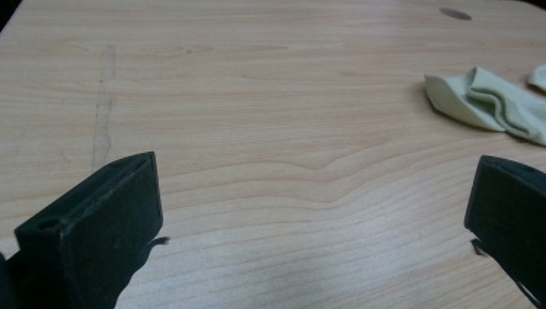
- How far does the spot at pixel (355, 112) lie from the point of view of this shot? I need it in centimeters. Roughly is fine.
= 24
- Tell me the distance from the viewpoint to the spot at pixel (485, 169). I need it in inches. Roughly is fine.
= 3
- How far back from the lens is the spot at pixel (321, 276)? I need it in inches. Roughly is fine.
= 6
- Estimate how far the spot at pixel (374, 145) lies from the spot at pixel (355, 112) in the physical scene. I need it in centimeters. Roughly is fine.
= 4
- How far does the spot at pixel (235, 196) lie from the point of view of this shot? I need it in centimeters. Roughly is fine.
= 17
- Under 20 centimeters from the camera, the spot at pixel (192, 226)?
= yes
